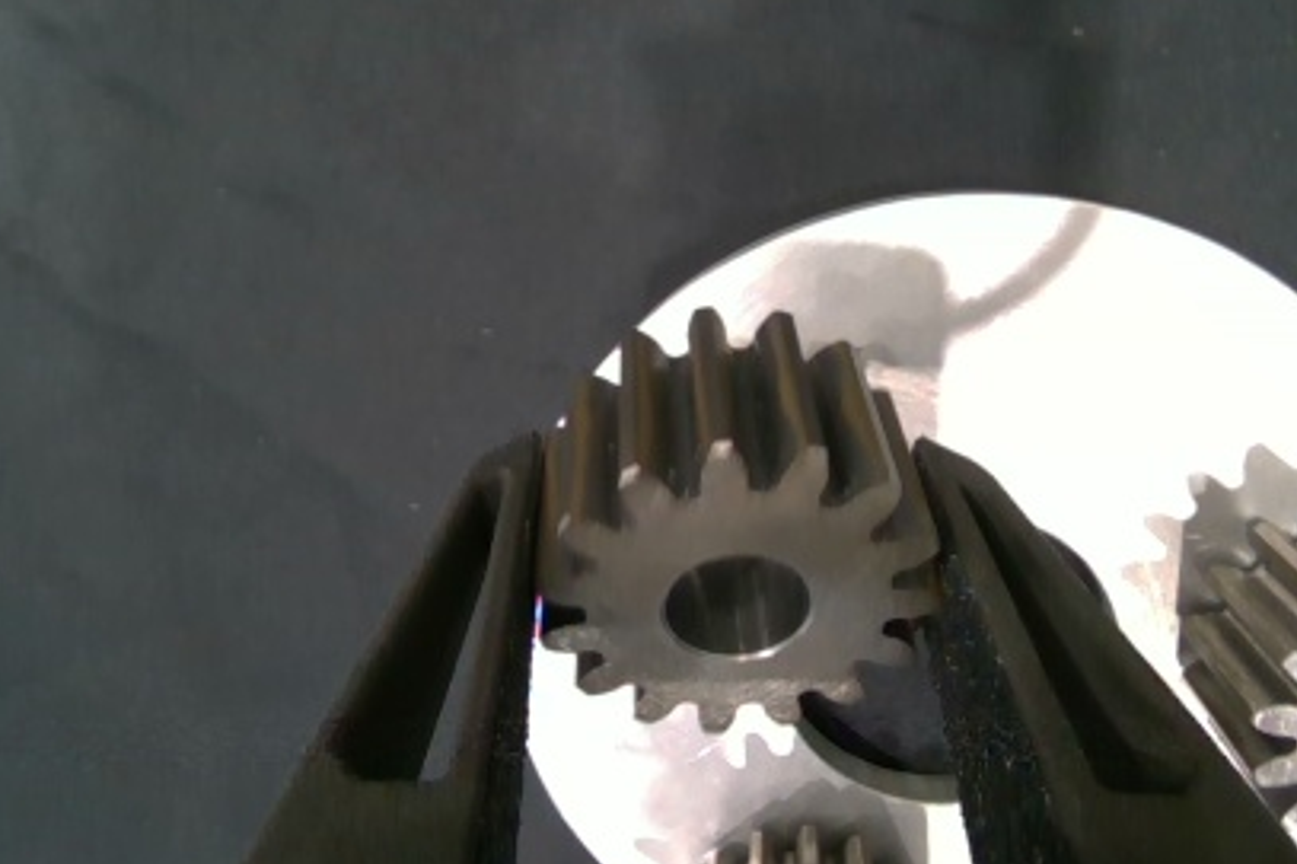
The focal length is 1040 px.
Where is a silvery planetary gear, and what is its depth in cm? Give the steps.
Pixel: (740, 534)
Edge pixels: (541, 513), (933, 531)
Apparent span = √((933 - 541)² + (531 - 513)²) = 392 px
Physical span ≈ 4.0 cm
Distance = focal length · physical span / apparent span = 1040 · 4.0 / 392 = 10.6 cm
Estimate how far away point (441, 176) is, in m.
0.147
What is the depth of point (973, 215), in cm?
13.4
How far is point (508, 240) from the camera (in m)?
0.149
